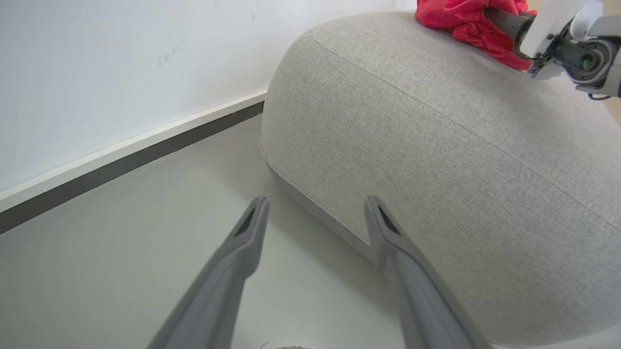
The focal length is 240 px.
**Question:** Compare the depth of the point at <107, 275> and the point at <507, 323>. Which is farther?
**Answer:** point at <107, 275>

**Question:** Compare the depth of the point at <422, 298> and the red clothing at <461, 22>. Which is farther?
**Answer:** red clothing at <461, 22>

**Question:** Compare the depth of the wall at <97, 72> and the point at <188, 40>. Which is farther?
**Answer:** point at <188, 40>

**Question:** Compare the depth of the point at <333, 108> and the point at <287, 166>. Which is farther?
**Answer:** point at <287, 166>

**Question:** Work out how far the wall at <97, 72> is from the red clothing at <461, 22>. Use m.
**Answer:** 0.532

